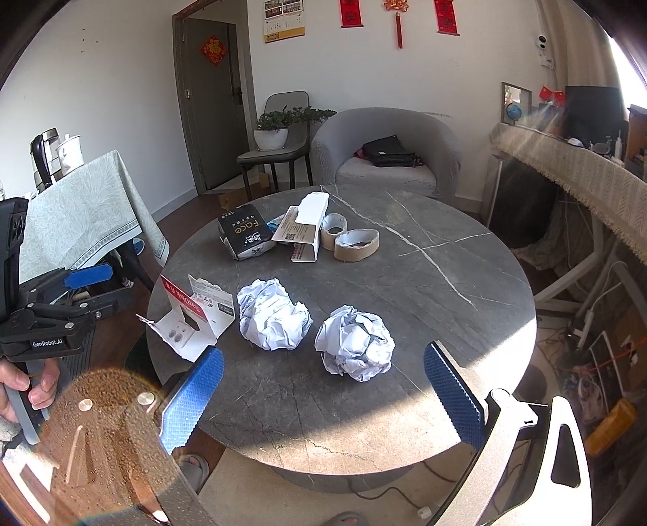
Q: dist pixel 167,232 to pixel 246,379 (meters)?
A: 1.906 m
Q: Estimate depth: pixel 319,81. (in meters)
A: 1.330 m
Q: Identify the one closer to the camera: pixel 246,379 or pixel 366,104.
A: Pixel 246,379
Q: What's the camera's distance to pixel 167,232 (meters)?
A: 1.638 m
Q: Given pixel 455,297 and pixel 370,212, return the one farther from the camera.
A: Pixel 370,212
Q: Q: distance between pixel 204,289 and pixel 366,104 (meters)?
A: 1.645 m
